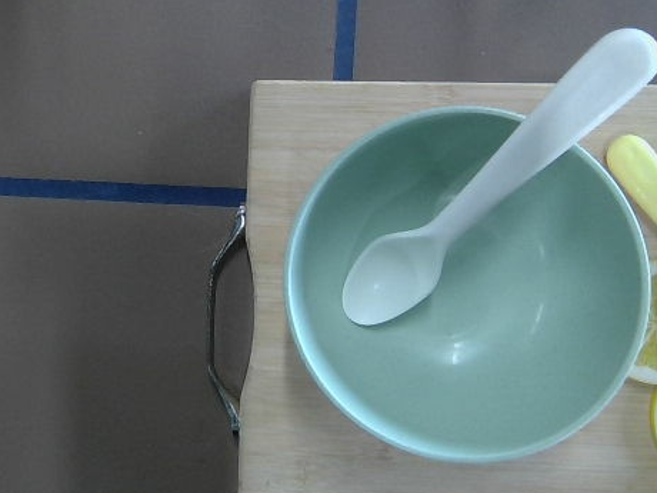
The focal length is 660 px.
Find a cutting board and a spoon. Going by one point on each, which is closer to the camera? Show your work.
Cutting board: at (320, 483), depth ≈ 32.7 cm
Spoon: at (396, 272), depth ≈ 29.1 cm
Compare the depths: 29.1 < 32.7
Closer: spoon
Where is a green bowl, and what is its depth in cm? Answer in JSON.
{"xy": [523, 343], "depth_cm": 28.5}
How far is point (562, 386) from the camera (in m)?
0.261
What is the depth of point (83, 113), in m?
0.355
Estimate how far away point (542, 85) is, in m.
0.328
